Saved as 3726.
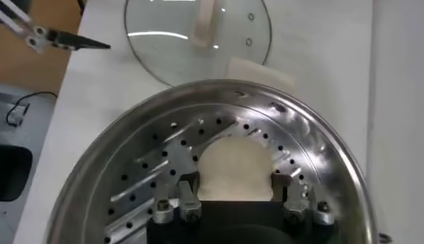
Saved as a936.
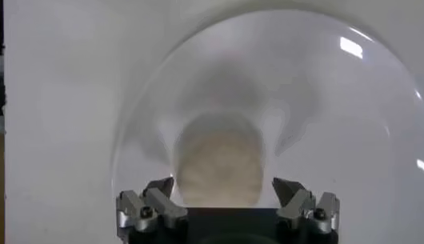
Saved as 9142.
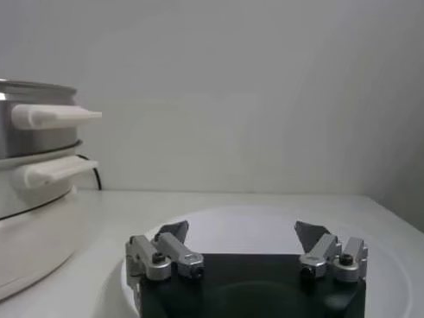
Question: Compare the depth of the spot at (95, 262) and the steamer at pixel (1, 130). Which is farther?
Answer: the spot at (95, 262)

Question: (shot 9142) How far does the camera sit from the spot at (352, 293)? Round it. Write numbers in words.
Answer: five inches

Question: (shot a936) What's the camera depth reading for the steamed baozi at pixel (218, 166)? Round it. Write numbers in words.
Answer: ten inches

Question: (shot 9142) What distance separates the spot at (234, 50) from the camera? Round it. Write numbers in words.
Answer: twenty-four inches

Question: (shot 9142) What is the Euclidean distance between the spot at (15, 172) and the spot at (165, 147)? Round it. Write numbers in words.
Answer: fifteen inches

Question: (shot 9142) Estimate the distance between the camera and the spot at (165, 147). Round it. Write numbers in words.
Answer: twenty-six inches

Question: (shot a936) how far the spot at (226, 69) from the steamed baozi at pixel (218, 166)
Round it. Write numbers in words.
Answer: four inches

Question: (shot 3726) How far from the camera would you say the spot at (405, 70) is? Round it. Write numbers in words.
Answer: seventeen inches

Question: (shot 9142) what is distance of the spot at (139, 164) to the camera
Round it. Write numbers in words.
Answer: twenty-seven inches

